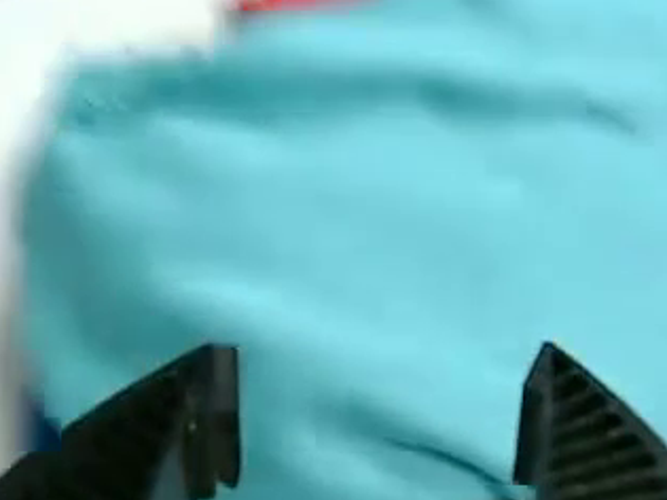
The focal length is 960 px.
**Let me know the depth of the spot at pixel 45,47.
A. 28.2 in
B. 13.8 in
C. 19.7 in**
B. 13.8 in

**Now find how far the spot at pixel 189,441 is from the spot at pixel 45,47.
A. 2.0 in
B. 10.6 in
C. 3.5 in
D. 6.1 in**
B. 10.6 in

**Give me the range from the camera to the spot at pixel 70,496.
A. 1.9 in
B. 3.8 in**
B. 3.8 in

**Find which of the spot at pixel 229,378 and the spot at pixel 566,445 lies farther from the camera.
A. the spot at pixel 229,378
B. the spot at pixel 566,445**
A. the spot at pixel 229,378

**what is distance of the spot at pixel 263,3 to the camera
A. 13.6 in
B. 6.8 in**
A. 13.6 in

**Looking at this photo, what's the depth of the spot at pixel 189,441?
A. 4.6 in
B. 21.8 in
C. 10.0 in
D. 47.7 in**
A. 4.6 in

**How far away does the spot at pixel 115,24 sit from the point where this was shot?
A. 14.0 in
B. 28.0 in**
A. 14.0 in

